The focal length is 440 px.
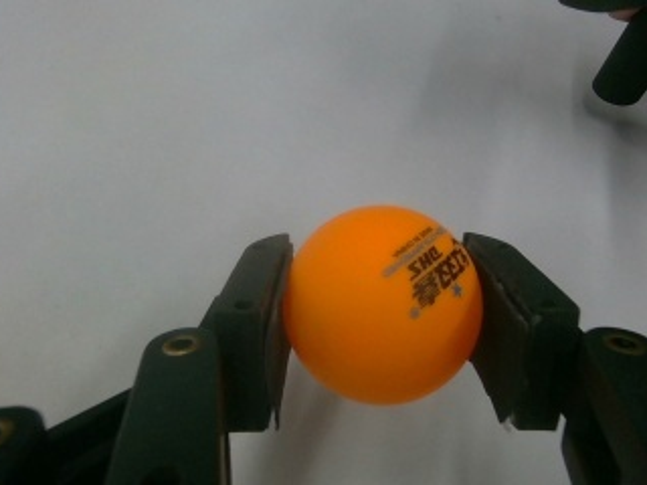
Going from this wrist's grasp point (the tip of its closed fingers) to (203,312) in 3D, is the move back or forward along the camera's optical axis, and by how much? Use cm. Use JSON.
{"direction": "forward", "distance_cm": 2.8}

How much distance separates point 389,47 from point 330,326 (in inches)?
8.52

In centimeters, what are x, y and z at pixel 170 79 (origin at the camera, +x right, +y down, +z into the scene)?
(-7.0, -7.4, 20.1)

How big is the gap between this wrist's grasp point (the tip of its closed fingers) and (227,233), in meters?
0.067

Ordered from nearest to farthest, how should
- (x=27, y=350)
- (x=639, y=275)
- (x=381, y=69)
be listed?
(x=27, y=350)
(x=639, y=275)
(x=381, y=69)

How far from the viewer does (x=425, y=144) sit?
20.3cm

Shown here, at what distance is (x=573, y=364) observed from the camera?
0.219 feet

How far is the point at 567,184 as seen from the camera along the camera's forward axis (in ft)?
0.667

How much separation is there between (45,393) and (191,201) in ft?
0.251

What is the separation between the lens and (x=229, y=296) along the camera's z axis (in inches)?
2.96

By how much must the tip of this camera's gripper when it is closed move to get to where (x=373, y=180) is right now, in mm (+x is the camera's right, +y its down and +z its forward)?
(9, -34, 72)

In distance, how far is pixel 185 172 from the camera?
0.172 m

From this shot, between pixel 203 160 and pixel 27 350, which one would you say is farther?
pixel 203 160

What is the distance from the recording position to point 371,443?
0.415 ft

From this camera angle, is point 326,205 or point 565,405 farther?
point 326,205

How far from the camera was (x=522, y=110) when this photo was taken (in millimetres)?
230

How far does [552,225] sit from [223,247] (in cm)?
13.9

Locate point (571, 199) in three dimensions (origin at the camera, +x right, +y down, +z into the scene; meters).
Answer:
(0.114, -0.020, 0.198)

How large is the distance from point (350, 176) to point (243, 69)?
0.081 metres

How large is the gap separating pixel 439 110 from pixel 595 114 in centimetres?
9.6

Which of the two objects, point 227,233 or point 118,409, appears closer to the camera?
point 118,409

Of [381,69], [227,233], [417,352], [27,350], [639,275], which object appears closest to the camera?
[417,352]

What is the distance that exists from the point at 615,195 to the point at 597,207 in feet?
0.054

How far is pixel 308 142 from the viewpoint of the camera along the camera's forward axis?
0.629 ft

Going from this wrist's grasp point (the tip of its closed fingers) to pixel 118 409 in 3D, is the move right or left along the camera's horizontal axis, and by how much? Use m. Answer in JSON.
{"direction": "left", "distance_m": 0.043}

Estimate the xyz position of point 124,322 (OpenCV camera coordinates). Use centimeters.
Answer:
(-6.1, 2.5, 13.6)

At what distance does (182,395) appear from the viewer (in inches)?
2.24
